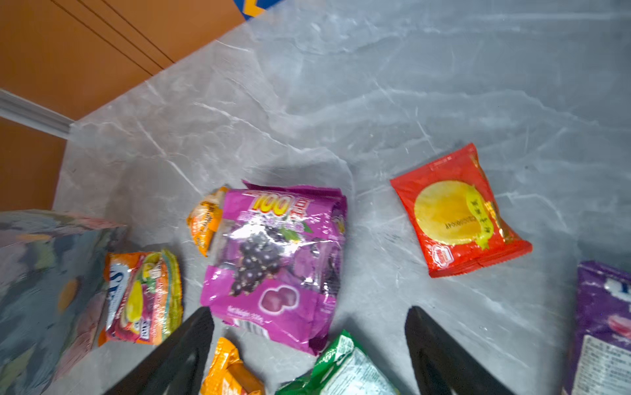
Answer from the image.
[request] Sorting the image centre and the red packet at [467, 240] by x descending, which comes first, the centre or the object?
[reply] the object
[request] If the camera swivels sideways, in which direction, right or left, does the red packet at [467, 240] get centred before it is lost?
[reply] right
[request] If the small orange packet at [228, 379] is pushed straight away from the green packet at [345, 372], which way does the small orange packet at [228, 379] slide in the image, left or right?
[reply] left
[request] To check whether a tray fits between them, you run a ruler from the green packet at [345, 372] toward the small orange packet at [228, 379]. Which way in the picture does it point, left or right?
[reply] left
